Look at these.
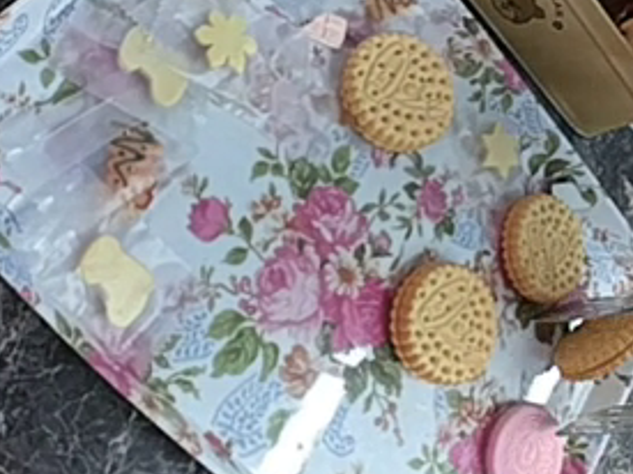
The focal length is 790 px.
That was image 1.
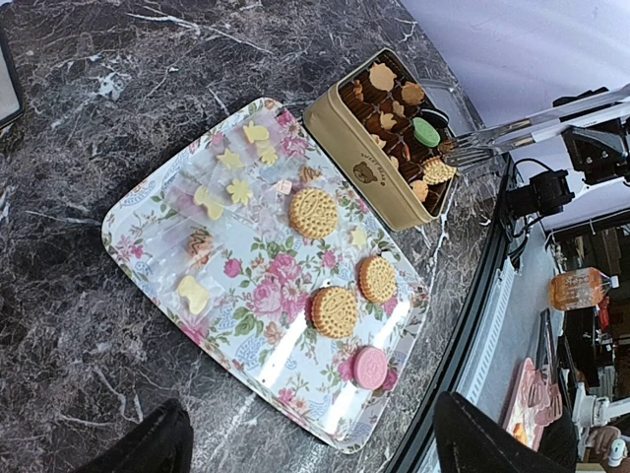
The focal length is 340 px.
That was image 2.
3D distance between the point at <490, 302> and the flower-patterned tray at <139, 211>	53 cm
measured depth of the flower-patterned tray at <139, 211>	22 cm
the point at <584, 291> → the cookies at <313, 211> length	83 cm
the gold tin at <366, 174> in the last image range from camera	35 cm
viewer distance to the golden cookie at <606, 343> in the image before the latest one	32 cm
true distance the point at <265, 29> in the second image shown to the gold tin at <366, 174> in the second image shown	22 cm
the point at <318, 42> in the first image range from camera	30 cm
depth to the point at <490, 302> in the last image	50 cm
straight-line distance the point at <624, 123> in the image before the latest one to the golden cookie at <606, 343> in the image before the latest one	11 cm
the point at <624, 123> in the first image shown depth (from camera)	35 cm
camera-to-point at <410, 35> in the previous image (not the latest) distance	31 cm
